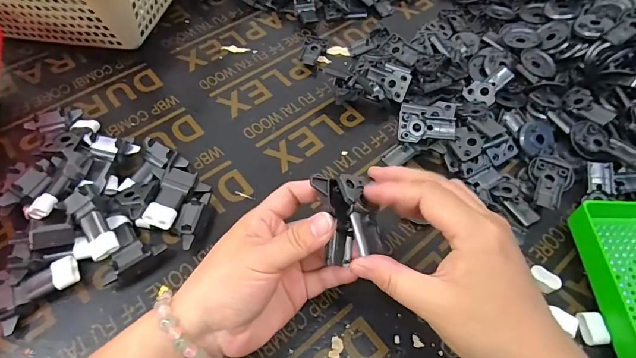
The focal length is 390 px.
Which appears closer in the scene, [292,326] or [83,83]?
[292,326]

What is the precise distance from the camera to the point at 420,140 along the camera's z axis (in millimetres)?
420

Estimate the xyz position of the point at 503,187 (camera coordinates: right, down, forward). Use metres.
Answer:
(0.192, 0.008, 0.403)

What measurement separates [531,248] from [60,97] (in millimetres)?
546

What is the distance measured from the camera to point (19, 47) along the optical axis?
519 mm

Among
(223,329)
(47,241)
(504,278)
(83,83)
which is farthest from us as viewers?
(83,83)

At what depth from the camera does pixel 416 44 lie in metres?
0.49

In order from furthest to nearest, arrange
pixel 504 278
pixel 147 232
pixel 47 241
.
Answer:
pixel 147 232 → pixel 47 241 → pixel 504 278

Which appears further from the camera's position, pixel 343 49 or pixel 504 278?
pixel 343 49

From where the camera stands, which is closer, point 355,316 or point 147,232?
point 355,316

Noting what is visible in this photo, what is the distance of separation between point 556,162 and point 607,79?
11.7 centimetres

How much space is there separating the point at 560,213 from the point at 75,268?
46.1cm

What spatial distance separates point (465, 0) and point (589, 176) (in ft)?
1.09

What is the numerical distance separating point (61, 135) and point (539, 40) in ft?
1.82

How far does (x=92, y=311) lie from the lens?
1.101 ft

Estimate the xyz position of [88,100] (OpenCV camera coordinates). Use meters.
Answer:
(-0.272, -0.093, 0.461)

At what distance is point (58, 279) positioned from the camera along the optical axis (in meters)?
0.33

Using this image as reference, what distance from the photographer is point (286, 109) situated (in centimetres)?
46.4

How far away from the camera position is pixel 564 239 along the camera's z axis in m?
0.38

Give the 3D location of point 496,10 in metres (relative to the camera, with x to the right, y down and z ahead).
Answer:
(0.248, -0.234, 0.539)

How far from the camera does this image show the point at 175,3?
1.833 ft

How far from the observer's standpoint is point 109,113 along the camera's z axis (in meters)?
0.45

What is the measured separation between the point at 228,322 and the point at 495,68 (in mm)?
413
